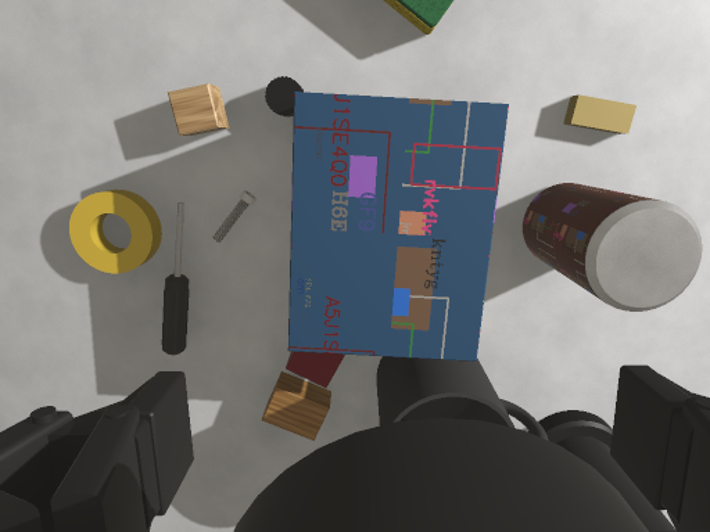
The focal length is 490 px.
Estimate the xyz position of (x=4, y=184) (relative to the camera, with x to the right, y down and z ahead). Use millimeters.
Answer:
(-279, -65, 393)

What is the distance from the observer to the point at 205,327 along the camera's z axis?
0.42m

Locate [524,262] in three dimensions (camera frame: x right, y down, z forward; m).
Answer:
(0.140, -0.003, 0.406)

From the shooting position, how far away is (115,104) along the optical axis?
0.38 metres

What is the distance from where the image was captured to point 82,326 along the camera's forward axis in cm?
42.2

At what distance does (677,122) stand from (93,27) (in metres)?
0.45

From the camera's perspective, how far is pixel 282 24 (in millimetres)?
362

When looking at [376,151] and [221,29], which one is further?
[221,29]

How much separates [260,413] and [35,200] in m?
0.26

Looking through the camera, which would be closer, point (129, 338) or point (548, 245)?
point (548, 245)

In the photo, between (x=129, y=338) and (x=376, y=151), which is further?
(x=129, y=338)

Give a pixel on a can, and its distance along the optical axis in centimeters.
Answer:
(615, 244), 27.7 centimeters

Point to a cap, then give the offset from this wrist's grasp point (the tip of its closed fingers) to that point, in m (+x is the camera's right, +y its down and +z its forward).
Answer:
(282, 96), offset (-0.064, -0.159, 0.229)

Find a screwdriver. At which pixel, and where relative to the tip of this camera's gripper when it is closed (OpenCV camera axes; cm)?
(176, 298), offset (-15.4, -1.1, 27.0)

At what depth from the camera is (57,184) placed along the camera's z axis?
0.39m

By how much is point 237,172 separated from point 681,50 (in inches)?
13.60

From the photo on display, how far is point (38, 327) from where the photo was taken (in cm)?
42.3

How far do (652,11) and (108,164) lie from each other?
42.4 centimetres

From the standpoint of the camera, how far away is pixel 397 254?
0.30 metres

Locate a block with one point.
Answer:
[315,366]

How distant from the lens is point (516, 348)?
42.4 cm

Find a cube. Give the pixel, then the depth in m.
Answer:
(198, 110), 0.349 m

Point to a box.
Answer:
(391, 223)
